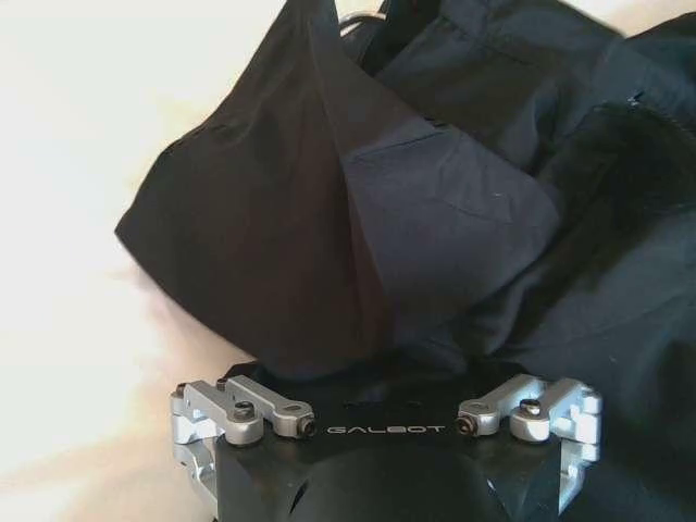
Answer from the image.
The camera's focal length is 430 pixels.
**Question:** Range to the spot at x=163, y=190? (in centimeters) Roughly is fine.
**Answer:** 23 centimeters

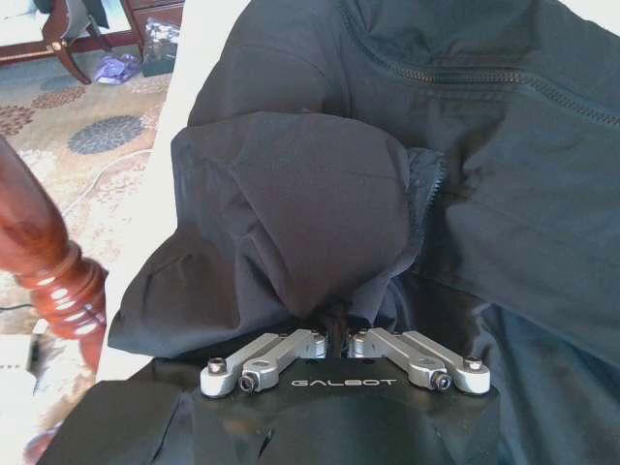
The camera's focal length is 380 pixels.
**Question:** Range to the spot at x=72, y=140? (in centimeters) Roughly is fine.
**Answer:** 187 centimeters

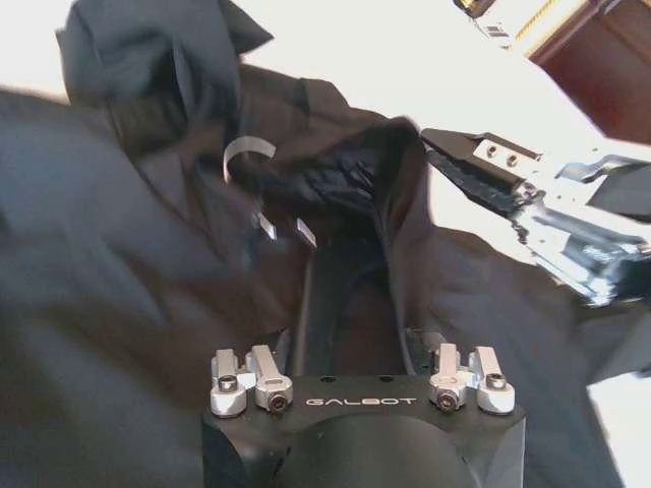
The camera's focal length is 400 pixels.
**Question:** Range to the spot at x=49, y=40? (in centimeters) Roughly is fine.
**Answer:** 29 centimeters

